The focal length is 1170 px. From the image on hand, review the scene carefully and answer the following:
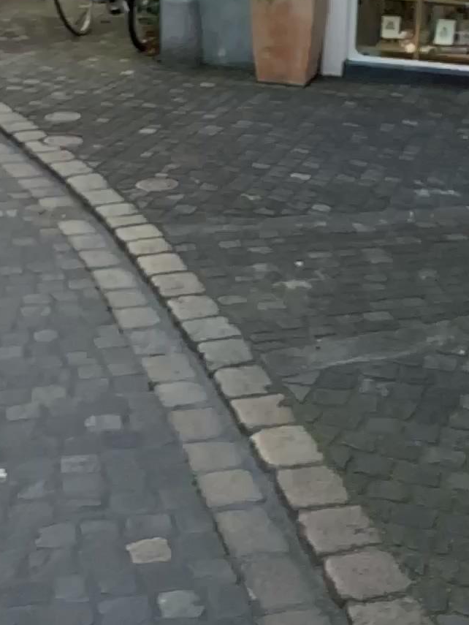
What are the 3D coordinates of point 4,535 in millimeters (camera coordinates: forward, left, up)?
(2648, 500, -481)

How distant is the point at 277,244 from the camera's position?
4.53 meters

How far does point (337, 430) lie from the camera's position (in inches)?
121

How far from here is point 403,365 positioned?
136 inches

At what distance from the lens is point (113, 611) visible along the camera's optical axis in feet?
7.85

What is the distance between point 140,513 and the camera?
2.75 meters

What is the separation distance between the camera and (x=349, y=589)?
2407mm

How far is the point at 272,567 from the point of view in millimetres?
2565

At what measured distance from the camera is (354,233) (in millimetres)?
4671

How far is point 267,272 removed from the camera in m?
4.24
